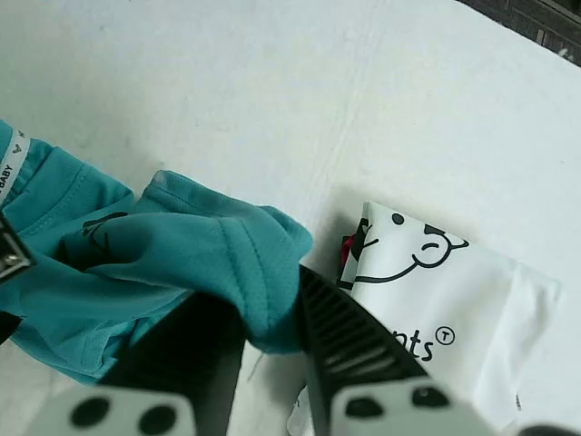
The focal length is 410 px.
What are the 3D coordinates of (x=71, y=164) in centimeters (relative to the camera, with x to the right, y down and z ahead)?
(-13.4, -3.2, 24.2)

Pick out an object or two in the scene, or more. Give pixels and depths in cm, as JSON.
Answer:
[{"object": "folded white shirt", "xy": [435, 300], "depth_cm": 27.1}]

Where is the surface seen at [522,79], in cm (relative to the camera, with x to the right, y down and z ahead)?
(20.5, -12.7, 37.7)

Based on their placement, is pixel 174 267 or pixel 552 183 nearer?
pixel 174 267

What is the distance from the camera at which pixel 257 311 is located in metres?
0.118

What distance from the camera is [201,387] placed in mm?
85

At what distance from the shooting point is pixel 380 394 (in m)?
0.079

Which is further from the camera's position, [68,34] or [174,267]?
[68,34]

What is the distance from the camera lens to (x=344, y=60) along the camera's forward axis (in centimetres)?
32.9

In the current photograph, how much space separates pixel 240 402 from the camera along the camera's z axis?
11.14 inches

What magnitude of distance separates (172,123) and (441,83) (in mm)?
226

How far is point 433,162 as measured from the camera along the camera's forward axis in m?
0.343

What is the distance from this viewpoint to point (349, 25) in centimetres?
33.3

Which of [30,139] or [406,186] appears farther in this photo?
[406,186]

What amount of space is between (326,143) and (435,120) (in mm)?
101

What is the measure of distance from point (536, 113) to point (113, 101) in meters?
0.358

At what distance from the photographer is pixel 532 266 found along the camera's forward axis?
35.9 centimetres

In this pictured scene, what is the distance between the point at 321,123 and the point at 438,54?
0.420 ft
